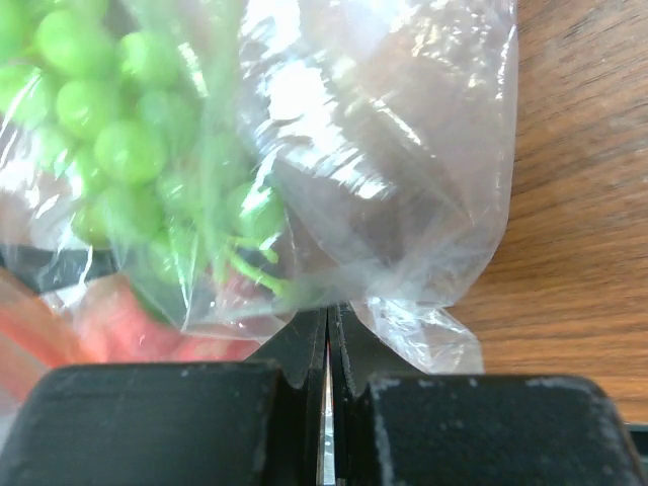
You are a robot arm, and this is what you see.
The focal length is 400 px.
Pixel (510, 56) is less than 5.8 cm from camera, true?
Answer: no
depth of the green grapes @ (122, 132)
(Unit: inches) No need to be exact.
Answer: 5 in
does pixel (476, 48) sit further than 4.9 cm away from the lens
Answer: yes
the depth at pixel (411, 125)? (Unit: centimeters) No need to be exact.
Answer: 12 cm
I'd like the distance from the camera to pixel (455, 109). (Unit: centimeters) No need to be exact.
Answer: 11 cm
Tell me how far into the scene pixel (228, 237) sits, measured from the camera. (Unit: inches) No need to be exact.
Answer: 5 in
